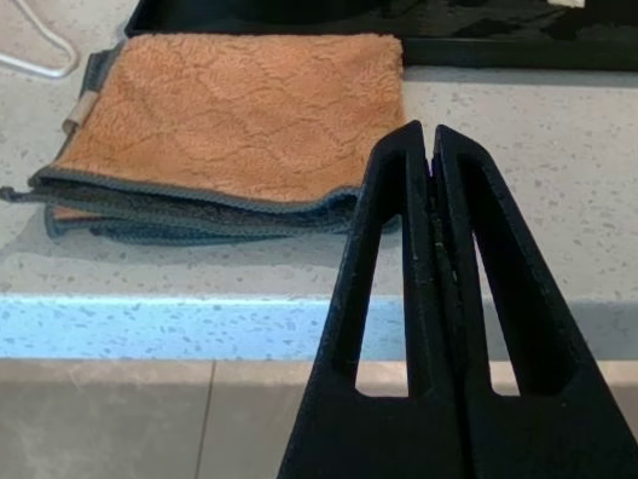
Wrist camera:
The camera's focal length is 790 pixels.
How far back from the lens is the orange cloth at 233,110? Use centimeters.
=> 34.8
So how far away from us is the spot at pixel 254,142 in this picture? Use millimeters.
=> 332
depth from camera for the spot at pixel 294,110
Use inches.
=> 13.7
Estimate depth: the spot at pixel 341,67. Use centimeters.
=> 36.8
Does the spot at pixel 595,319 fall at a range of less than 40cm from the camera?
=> yes
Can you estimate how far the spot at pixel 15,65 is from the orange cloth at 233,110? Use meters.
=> 0.138
